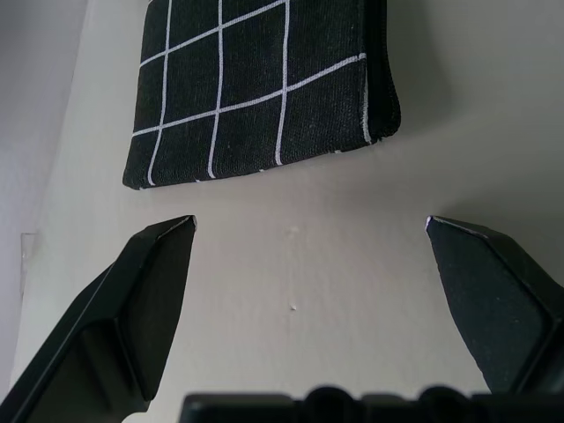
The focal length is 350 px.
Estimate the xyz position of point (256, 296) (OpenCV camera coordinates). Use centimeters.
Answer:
(-0.9, 3.1, 12.7)

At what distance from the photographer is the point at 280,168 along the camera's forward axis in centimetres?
13.0

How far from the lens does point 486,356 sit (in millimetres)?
74

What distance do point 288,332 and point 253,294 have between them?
0.76 inches

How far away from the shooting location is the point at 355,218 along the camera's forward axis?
0.363 ft

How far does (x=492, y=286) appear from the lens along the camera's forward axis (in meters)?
0.07

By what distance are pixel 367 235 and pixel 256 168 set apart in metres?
0.05

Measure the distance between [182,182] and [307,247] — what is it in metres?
0.07

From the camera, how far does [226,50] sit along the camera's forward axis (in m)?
0.15

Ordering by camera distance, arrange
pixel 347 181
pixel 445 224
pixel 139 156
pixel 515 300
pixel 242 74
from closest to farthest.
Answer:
pixel 515 300 → pixel 445 224 → pixel 347 181 → pixel 242 74 → pixel 139 156

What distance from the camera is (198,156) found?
0.15m

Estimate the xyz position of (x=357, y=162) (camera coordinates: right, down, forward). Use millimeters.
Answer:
(24, -16, 111)

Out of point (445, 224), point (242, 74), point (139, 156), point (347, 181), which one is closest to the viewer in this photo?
point (445, 224)

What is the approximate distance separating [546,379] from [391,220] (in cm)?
5.3

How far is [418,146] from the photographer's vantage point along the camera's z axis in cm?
9.9

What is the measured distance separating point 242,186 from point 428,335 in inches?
3.33

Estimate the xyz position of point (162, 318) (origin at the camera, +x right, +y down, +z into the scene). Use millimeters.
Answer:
(-26, 23, 76)

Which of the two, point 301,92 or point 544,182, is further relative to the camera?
point 301,92

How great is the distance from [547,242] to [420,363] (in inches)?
1.74

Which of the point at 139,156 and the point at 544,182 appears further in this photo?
the point at 139,156

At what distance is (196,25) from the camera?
16.0 cm

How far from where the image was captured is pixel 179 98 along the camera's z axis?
161mm

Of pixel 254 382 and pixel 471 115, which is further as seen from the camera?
pixel 254 382
